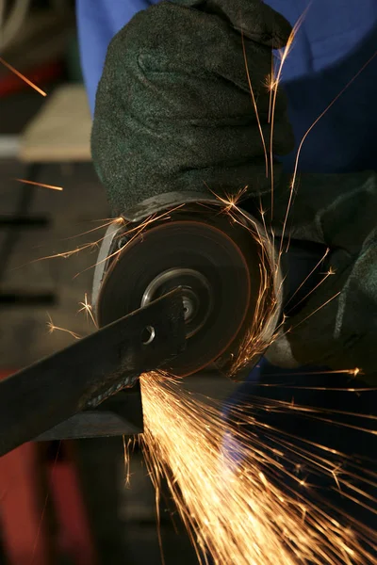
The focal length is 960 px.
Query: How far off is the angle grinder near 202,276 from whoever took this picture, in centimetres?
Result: about 69.8cm
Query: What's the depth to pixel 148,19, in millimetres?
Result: about 704mm
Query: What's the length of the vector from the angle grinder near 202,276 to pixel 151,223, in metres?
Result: about 0.058m
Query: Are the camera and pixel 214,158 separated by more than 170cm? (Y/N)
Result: N
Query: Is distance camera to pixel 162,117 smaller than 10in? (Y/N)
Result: N
